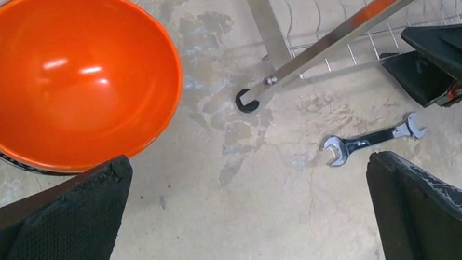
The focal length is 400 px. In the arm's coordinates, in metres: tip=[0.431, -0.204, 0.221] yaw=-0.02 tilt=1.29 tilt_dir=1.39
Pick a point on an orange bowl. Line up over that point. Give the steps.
Orange bowl: pixel (69, 77)
Going straight down, the gripper lands at: (135, 218)
Offset right in the picture ≈ -0.066 m
Offset up in the picture ≈ 0.071 m
Picture right, in the arm's axes = (cos(yaw), sin(yaw)) = (cos(-0.02), sin(-0.02)) = (1.000, -0.020)
Picture up, in the arm's axes = (-sin(yaw), cos(yaw)) = (0.020, 1.000)
Move = offset right × picture right + offset up × picture up = -0.066 × (1.000, -0.020) + 0.071 × (0.020, 1.000) = (-0.065, 0.072) m
Target = tip + move = (0.431, -0.204) + (-0.065, 0.072) = (0.366, -0.132) m
Length of the move = √((-0.065)² + 0.072²) = 0.097 m
Lined up before moving (within 0.02 m)? 0.097 ≥ 0.02, so no
